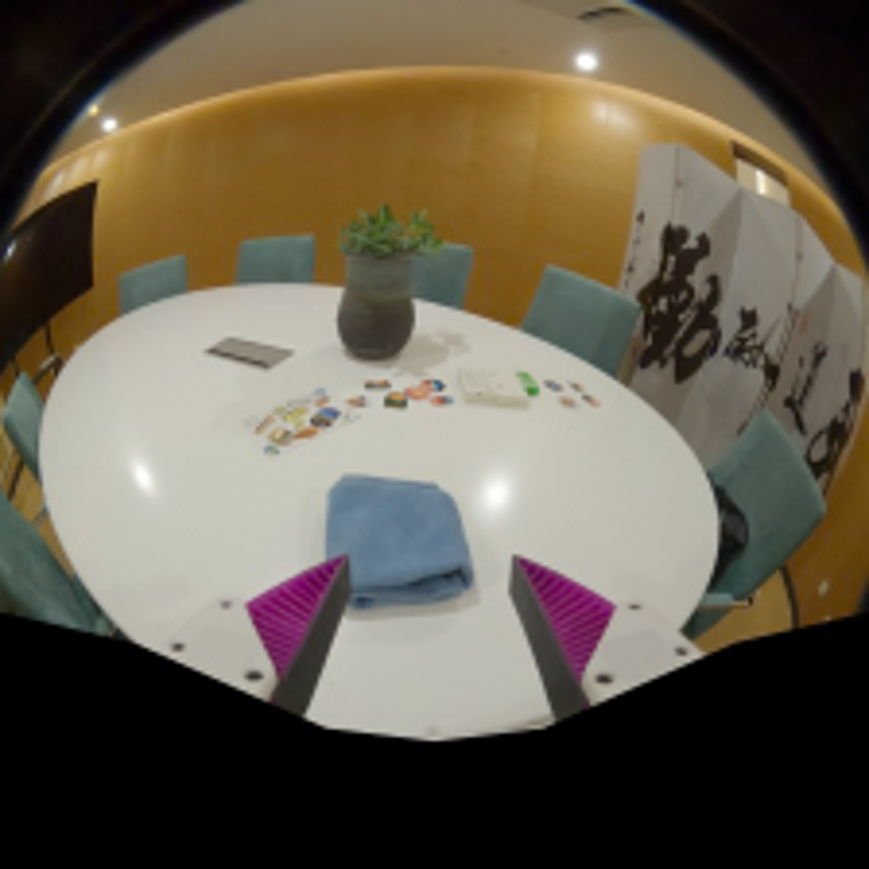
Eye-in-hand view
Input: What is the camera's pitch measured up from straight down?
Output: Approximately 52°
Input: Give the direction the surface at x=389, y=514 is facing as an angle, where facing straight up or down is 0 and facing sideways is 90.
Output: Approximately 0°
